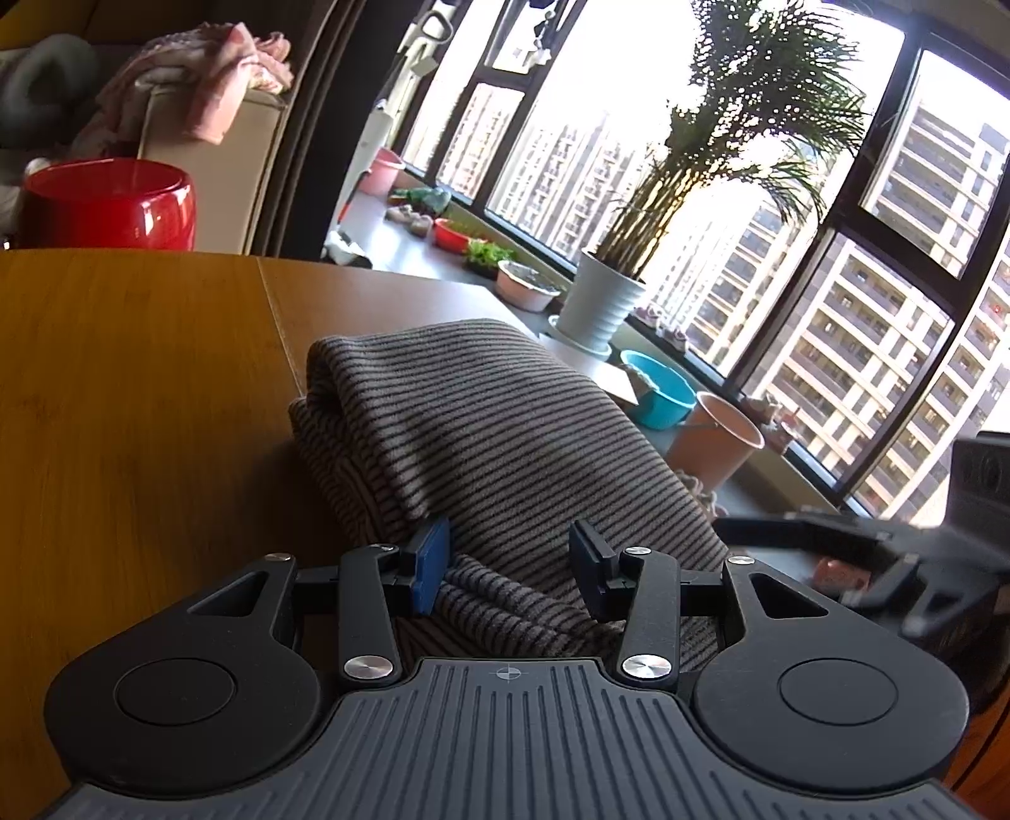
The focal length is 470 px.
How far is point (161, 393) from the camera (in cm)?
20.1
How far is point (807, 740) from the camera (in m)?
0.039
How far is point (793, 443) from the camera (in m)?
1.734
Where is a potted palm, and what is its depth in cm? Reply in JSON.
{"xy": [769, 81], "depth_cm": 132.2}
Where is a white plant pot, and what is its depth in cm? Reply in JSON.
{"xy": [601, 300], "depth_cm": 188.7}
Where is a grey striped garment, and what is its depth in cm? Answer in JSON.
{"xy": [464, 422], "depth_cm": 16.5}
